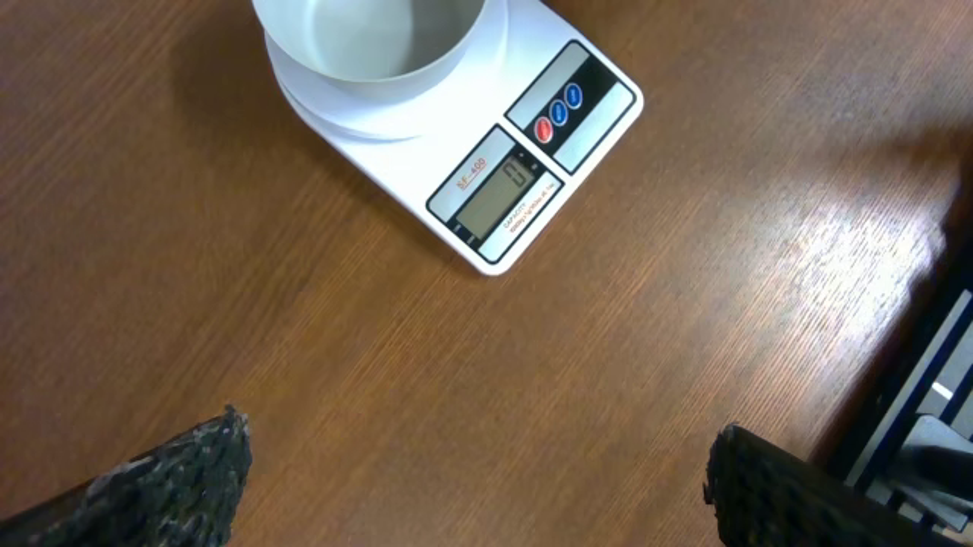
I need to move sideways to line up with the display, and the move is 0.013 m to the right.
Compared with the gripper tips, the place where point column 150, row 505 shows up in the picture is lower.
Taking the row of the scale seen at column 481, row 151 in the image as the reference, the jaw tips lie below it.
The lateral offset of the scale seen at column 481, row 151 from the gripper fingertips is 0.004 m to the left.
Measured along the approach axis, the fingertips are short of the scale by 0.227 m.
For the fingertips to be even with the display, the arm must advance 0.220 m.
